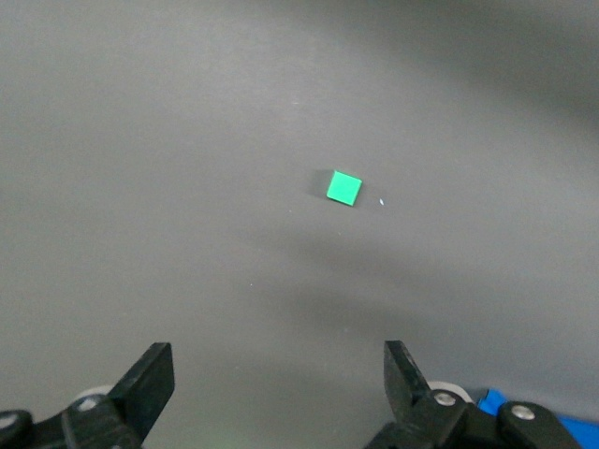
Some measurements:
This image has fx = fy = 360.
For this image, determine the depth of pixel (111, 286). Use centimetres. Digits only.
54.3
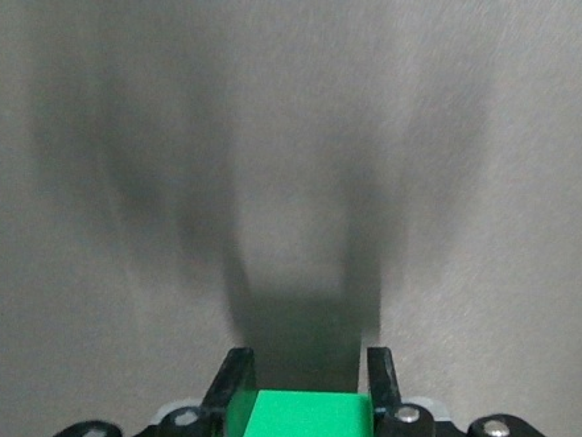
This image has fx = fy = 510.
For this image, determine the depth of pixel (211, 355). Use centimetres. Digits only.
18.3
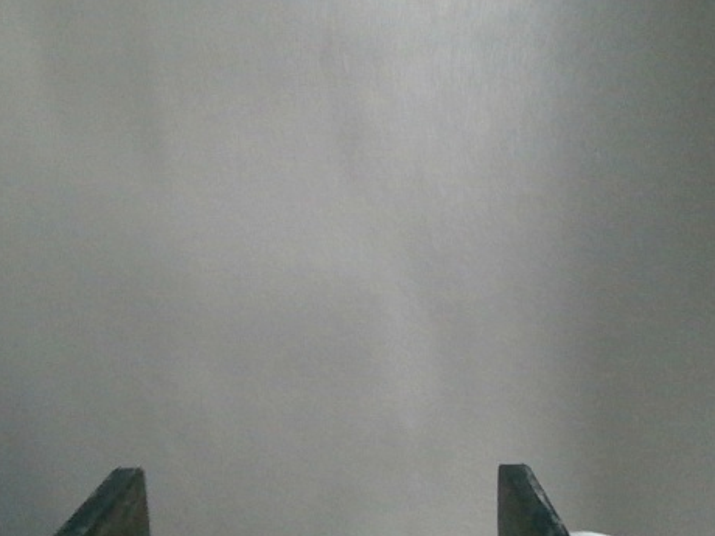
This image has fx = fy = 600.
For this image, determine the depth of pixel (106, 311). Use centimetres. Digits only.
31.7
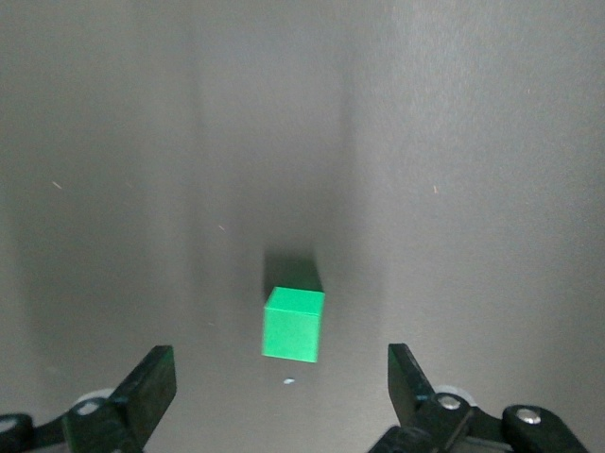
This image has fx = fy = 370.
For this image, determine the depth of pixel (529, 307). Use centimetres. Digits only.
24.1
